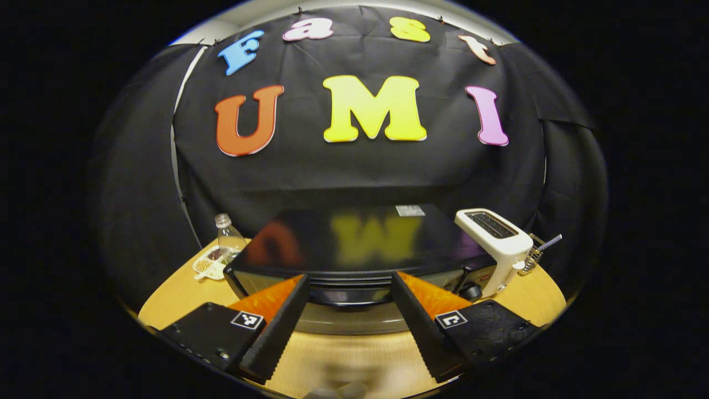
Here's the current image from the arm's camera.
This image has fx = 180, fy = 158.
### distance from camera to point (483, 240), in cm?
About 24.2 centimeters.

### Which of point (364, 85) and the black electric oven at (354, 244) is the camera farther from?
Point (364, 85).

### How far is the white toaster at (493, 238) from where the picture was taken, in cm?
About 23.0 centimeters.

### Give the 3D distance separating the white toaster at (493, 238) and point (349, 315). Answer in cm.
About 26.8 centimeters.

